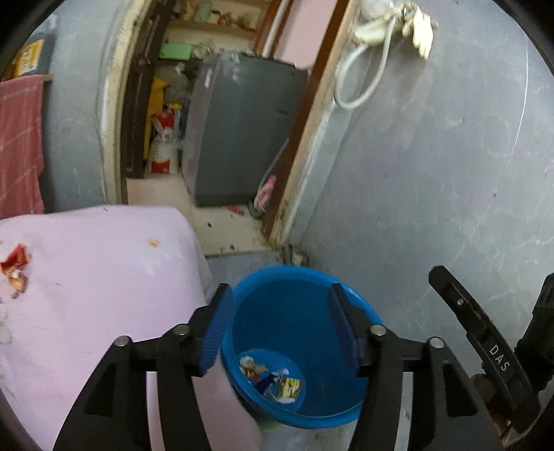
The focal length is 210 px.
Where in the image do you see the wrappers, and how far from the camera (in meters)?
[272,380], 0.406 meters

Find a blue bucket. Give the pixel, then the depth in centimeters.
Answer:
(298,343), 44.8 centimeters

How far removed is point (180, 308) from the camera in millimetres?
154

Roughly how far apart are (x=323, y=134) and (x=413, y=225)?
1.525 ft

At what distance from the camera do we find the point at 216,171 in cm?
103.6

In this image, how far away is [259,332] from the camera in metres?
0.432

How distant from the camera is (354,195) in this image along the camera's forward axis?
749 mm

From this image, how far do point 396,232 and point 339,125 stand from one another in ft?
1.492

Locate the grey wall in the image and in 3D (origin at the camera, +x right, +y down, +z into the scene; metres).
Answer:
(432, 180), at (0.441, -0.153, 0.476)

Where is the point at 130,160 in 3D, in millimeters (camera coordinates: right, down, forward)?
(-986, -485, 1096)

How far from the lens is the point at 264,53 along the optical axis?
4.221 feet

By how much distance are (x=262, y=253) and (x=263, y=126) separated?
2.106ft

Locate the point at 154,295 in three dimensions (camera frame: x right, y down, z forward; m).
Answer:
(-0.105, 0.051, 0.152)

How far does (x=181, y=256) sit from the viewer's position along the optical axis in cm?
20.4

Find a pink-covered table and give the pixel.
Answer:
[97,277]

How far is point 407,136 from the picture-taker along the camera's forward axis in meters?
0.524

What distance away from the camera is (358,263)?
2.449ft

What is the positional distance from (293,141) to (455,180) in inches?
24.62

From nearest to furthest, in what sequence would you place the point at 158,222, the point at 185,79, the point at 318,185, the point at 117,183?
the point at 158,222 < the point at 117,183 < the point at 318,185 < the point at 185,79

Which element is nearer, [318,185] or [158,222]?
[158,222]

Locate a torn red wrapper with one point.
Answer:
(15, 265)

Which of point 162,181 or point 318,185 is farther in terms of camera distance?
point 162,181
